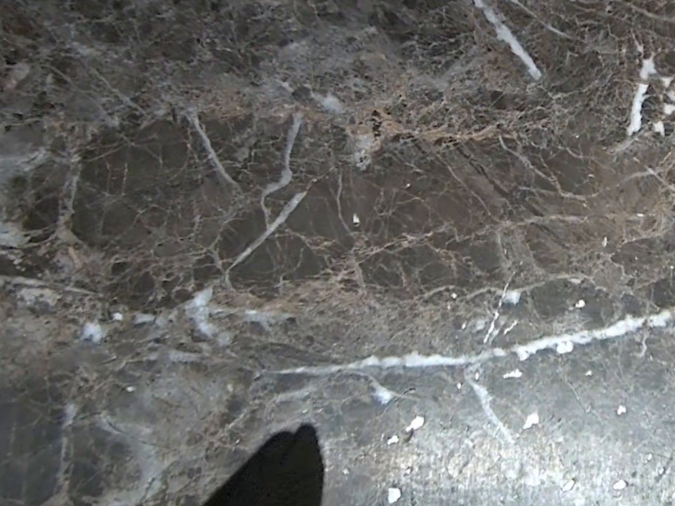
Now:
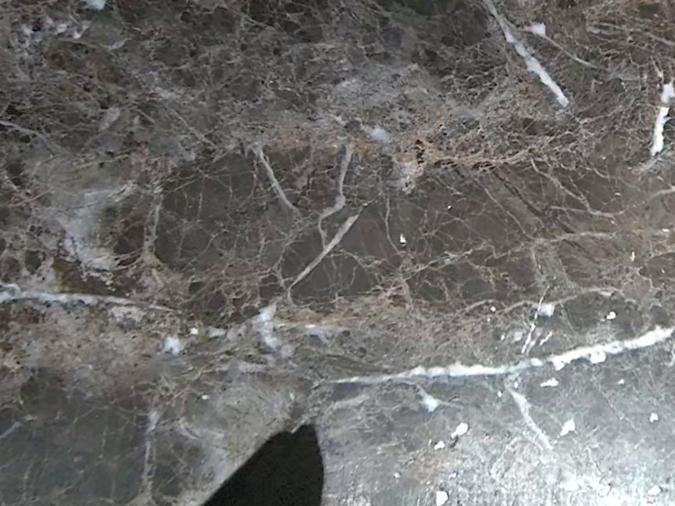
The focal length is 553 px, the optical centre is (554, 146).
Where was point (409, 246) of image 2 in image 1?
[363, 227]
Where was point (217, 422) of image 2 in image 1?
[144, 415]
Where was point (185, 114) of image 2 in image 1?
[107, 73]
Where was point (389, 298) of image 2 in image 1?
[340, 283]
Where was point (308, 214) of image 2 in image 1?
[249, 190]
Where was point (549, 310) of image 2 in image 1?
[514, 297]
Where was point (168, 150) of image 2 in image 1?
[87, 114]
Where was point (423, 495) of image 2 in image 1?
[375, 492]
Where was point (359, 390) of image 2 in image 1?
[305, 382]
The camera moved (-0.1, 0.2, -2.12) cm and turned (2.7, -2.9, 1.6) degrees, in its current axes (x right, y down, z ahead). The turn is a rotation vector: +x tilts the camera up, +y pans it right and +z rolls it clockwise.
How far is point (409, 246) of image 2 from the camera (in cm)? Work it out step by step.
Same point in image 1: (363, 227)
Lens distortion: small
With the camera's turn undone = (363, 227) rotated by (-2.7, 2.9, -1.6) degrees = (395, 257)
Disparity in x = 395 − 409 = -14 px
Pixels from centre = 395 − 554 = -159 px
Depth = (focal length × move right − pixels from centre × move ahead) / disparity = (553 × (-0.1) − (-159) × (-2.12)) / (-14) = (-55.3 − 337.08) / (-14) = -392.38 / (-14) = 28.0 cm
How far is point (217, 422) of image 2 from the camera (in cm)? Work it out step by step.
Same point in image 1: (144, 415)
Lens distortion: small, but non-square pixels can throw off triangulation
Depth ≈ 25.9 cm
